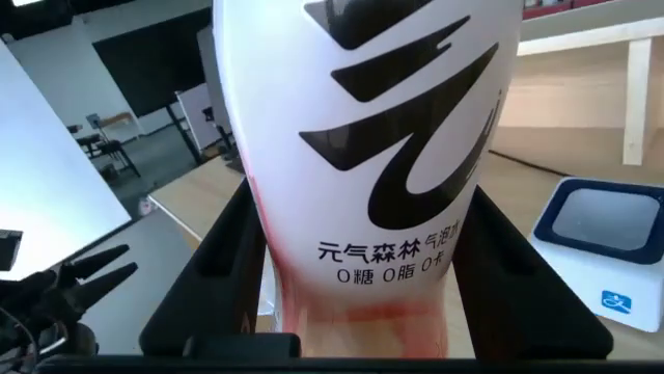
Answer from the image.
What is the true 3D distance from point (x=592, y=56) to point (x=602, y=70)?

22 millimetres.

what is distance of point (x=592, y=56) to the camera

437 millimetres.

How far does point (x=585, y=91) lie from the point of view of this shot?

467 millimetres.

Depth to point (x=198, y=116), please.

1439 millimetres.

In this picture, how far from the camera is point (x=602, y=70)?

438 millimetres.

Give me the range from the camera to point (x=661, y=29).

313 millimetres.

